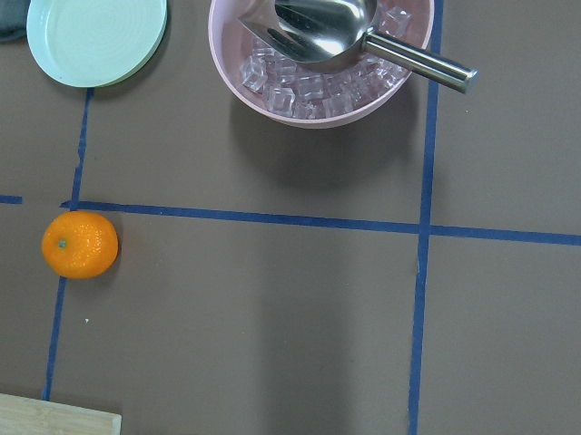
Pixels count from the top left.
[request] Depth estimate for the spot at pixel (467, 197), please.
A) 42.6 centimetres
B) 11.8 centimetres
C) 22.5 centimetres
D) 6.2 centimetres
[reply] A)
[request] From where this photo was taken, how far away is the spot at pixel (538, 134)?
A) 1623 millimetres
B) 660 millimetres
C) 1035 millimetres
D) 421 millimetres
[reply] D)
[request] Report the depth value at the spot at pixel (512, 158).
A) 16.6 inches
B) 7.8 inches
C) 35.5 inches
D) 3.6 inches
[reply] A)
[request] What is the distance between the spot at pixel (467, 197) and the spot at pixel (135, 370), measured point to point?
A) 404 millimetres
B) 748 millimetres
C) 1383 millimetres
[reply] A)
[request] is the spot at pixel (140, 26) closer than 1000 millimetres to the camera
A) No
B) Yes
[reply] B)
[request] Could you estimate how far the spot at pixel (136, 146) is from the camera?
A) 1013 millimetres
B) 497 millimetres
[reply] B)
